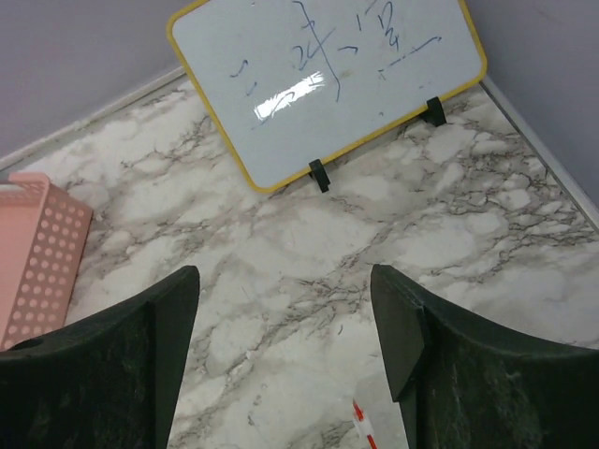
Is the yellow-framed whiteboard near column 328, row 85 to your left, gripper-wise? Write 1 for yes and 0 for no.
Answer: 0
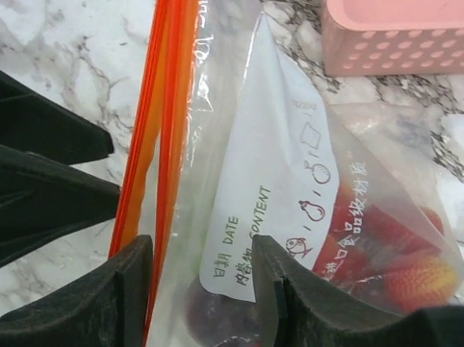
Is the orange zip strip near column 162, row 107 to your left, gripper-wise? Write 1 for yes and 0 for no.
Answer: 1
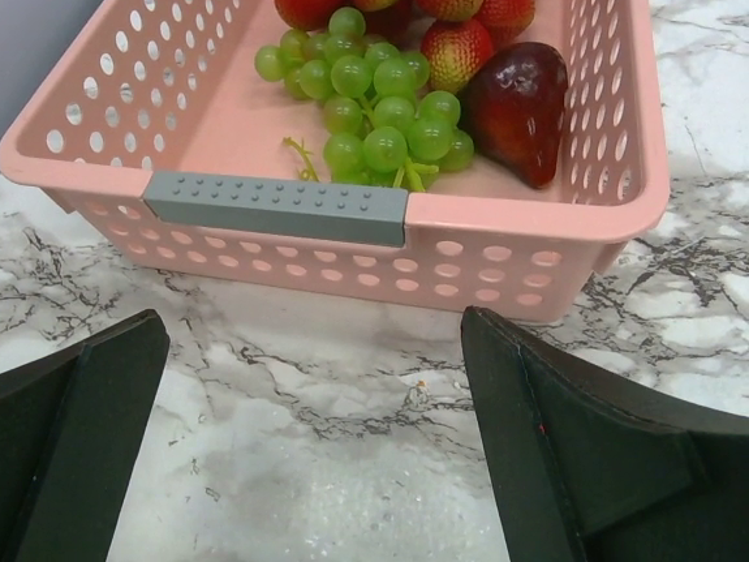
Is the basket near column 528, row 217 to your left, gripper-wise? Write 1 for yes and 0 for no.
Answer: 0
